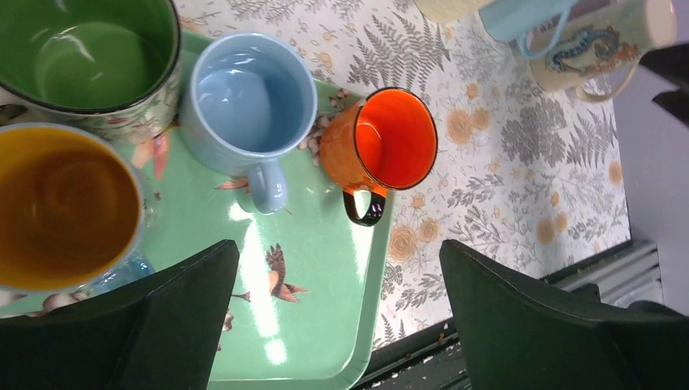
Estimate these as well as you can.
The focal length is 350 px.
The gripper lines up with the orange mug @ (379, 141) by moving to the right.
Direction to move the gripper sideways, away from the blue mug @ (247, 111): right.
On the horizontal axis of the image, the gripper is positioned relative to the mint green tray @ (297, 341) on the right.
